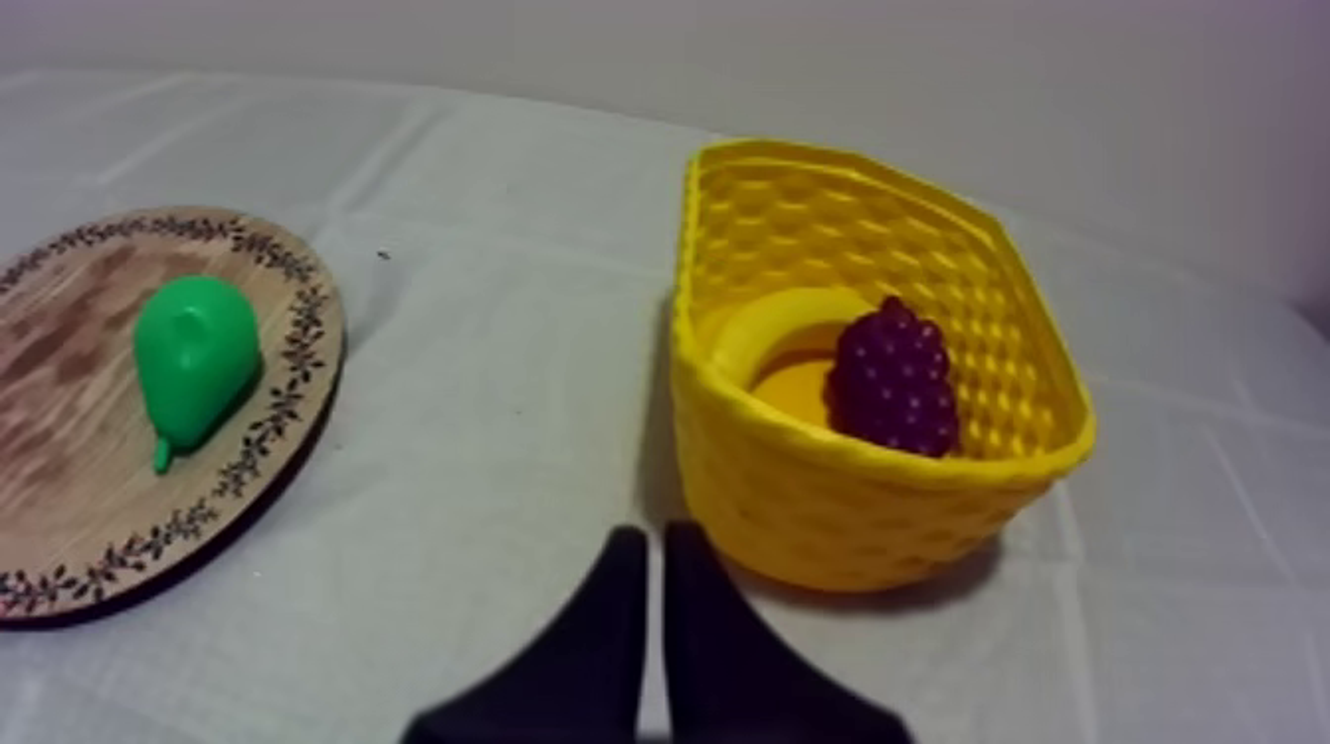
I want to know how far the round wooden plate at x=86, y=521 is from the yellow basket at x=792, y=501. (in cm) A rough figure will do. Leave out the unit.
30

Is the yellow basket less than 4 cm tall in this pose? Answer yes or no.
No

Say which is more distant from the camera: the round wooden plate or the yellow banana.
yellow banana

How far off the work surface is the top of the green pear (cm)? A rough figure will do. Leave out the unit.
5

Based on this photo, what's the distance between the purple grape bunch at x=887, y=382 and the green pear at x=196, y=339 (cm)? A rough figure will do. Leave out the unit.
32

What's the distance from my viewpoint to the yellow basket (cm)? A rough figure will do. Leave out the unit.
26

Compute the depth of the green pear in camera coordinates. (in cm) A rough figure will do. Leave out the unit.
29

